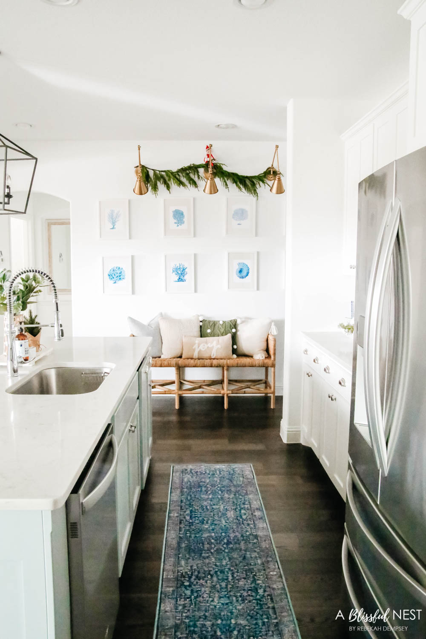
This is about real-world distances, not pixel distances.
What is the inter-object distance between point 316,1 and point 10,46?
5.57 ft

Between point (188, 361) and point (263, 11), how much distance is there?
306cm

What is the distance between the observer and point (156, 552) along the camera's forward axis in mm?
2309

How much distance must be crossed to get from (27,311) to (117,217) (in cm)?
335

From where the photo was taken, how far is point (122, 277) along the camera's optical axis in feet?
16.1

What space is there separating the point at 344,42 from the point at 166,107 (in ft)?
5.15

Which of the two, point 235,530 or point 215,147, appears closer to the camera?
point 235,530

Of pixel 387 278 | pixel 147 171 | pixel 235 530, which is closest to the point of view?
pixel 387 278

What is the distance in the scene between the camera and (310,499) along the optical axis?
284cm

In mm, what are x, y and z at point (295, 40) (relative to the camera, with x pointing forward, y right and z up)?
(2555, 457, 1552)

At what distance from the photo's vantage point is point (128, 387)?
7.17ft

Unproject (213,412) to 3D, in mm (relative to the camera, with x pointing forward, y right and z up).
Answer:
(4527, 2, -914)

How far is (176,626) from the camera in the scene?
183 centimetres

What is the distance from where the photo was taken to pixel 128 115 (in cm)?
389

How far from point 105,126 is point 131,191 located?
0.76 metres

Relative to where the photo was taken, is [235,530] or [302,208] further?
[302,208]

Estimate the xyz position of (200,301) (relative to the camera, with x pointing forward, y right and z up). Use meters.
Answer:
(4.99, -0.14, 0.20)

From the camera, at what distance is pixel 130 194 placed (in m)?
4.85

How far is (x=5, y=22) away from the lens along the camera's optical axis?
2334mm

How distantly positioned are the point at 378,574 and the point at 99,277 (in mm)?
4095

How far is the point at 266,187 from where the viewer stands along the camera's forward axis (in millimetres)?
4879

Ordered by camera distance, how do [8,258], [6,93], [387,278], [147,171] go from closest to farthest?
[387,278] < [6,93] < [147,171] < [8,258]

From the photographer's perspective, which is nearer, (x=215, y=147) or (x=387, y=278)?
(x=387, y=278)
